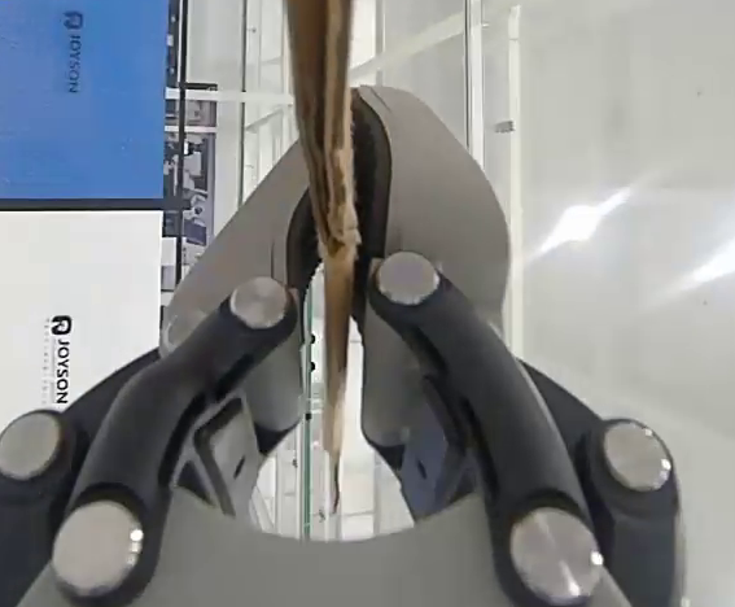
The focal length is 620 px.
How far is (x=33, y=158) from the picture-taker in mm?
2831

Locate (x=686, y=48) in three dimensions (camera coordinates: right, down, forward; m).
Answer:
(2.033, -1.551, 3.681)

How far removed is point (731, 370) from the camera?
400.2cm

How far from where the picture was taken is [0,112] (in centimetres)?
273.6

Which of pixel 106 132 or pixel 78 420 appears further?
pixel 106 132

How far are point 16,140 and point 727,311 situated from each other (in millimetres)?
4088

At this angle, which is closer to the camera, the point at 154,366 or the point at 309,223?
the point at 154,366

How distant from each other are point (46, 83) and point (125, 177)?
609mm

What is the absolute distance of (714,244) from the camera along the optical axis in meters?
3.873

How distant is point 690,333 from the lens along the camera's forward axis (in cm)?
408.4

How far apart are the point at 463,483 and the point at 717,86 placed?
4351 millimetres

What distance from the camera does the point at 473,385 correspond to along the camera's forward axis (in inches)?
3.29

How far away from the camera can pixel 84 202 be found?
9.669ft

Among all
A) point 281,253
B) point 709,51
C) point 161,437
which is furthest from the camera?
point 709,51

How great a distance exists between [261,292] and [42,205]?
3227 mm

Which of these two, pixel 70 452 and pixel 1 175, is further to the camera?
pixel 1 175

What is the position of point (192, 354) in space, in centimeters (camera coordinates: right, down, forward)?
(-2.2, 0.7, 8.6)

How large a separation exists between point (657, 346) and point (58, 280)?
140.73 inches

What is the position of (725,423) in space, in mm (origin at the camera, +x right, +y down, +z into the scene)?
(2156, 676, 4095)

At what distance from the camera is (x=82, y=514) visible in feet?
0.217

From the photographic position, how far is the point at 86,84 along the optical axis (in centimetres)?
282.0

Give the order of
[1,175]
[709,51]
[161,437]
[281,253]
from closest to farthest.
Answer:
1. [161,437]
2. [281,253]
3. [1,175]
4. [709,51]

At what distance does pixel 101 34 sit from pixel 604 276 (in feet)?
11.406
